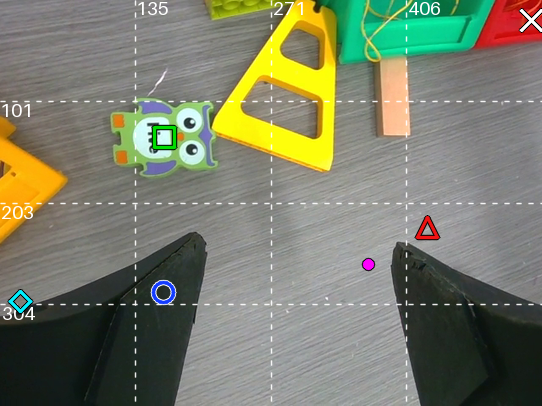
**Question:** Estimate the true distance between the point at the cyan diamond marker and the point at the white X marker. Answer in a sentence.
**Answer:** A straight line from the point at the cyan diamond marker to the point at the white X marker would be 45.2cm long.

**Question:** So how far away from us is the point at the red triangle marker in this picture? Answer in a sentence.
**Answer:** Looking through the camera, the point at the red triangle marker is about 31.8cm away.

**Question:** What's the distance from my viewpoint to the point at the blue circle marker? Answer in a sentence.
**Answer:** The point at the blue circle marker lies at roughly 10.8cm from the camera.

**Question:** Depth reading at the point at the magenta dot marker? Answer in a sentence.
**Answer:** In camera coordinates, the point at the magenta dot marker has a depth of 30.9cm.

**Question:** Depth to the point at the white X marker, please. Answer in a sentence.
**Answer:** Along the camera's viewing axis, the point at the white X marker is 28.9cm out.

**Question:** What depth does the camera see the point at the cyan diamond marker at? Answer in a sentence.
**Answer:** The point at the cyan diamond marker has a depth from the camera of 26.7cm.

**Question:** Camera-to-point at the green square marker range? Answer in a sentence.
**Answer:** The point at the green square marker is at a depth of 26.4cm.

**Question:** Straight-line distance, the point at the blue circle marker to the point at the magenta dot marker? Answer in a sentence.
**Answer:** distance from the point at the blue circle marker to the point at the magenta dot marker is roughly 23.3cm

